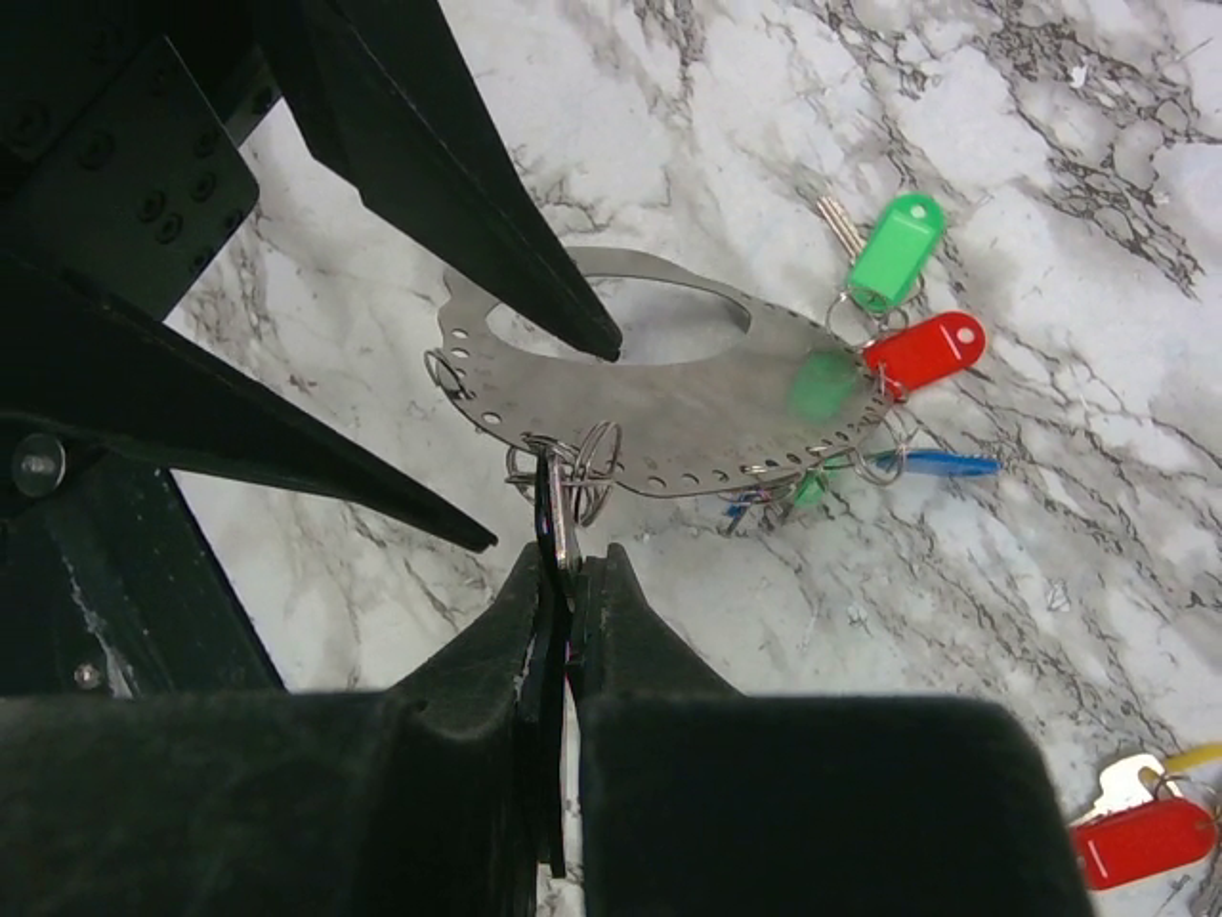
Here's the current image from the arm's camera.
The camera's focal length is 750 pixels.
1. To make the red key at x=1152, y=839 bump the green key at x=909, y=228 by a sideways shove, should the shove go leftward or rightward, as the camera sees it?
leftward
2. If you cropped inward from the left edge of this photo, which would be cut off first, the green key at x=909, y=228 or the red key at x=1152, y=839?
the green key
